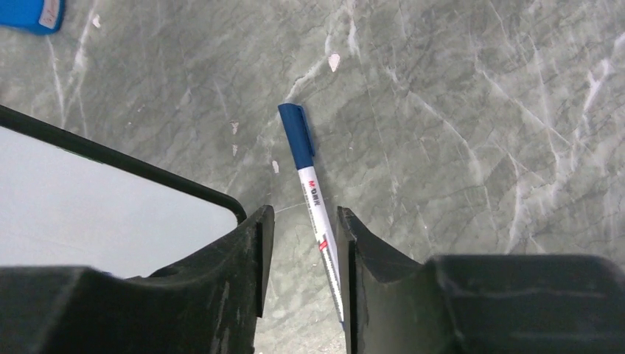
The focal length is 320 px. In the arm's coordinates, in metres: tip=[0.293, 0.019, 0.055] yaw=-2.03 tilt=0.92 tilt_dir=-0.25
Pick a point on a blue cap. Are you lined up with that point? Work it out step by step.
Blue cap: at (292, 110)
Where the gripper would land if lowered vertically: (329, 208)
Gap right in the picture ≈ -0.021 m
Gap up in the picture ≈ 0.059 m
Picture right, in the arm's axes = (cos(yaw), sin(yaw)) = (cos(-2.03), sin(-2.03)) = (-0.443, -0.896)
Picture up, in the arm's axes = (-sin(yaw), cos(yaw)) = (0.896, -0.443)
Move = gap right × picture right + gap up × picture up = -0.021 × (-0.443, -0.896) + 0.059 × (0.896, -0.443) = (0.062, -0.007) m
Goal = tip + move = (0.293, 0.019) + (0.062, -0.007) = (0.355, 0.012) m
Distance to move = √(0.062² + (-0.007)²) = 0.062 m
Lined up (within 0.02 m)? 0.062 ≥ 0.02, so no
